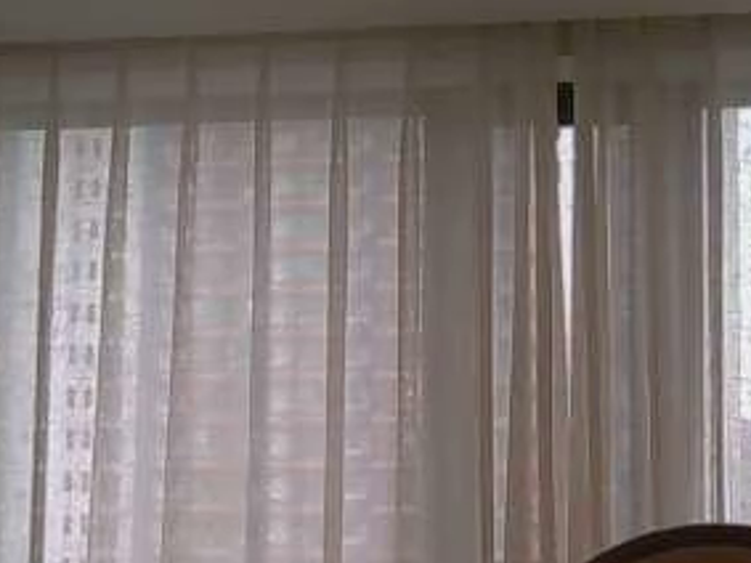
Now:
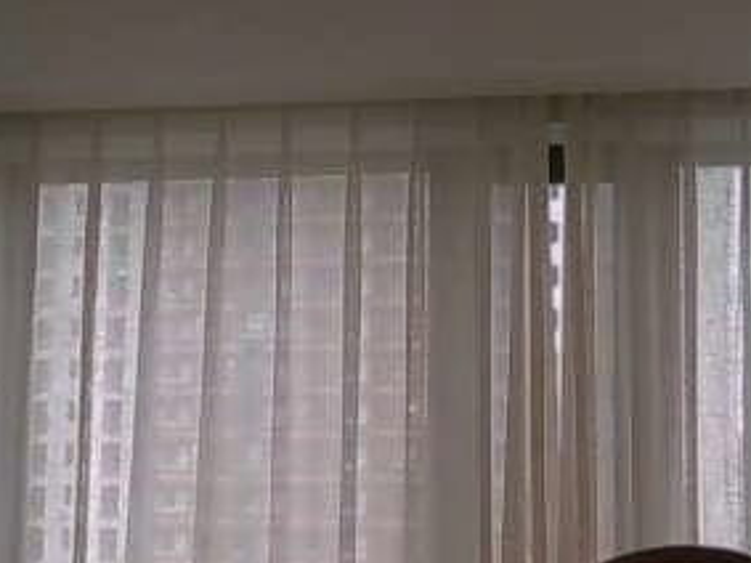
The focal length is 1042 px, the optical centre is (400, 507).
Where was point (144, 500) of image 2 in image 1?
[110, 476]
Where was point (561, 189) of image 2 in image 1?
[570, 133]
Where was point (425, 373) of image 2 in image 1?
[420, 335]
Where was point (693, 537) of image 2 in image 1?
[719, 516]
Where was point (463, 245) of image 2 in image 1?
[461, 193]
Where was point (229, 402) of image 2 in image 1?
[202, 369]
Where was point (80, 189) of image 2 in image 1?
[37, 136]
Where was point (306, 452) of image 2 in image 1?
[288, 424]
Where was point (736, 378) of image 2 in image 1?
out of view
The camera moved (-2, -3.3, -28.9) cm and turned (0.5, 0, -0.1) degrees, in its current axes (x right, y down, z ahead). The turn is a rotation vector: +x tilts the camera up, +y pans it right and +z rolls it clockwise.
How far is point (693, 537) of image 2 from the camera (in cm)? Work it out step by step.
Same point in image 1: (719, 516)
Lens distortion: small
Without the rotation = (719, 516) rotated by (-0.5, 0, 0.1) degrees = (719, 526)
Disparity in x = 719 − 693 = 26 px
Pixels from centre = 719 − 400 = 319 px
Depth = (focal length × move right − pixels from centre × move ahead) ÷ disparity = (1042 × (-2) − 319 × (-28.9)) ÷ 26 = (-2084 − (-9219.1)) ÷ 26 = 7135.1 ÷ 26 = 274.4 cm
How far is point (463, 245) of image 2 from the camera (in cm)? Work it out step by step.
Same point in image 1: (461, 193)
Lens distortion: small
Without the rotation = (461, 193) rotated by (-0.5, 0, 0.1) degrees = (461, 203)
Disparity in y = 203 − 245 = -42 px
Pixels from centre = 203 − 507 = -304 px
Depth = (focal length × move down − pixels from centre × move ahead) ÷ disparity = (1042 × (-3.3) − (-304) × (-28.9)) ÷ (-42) = (-3438.6 − 8785.6) ÷ (-42) = -12224.2 ÷ (-42) = 291.1 cm
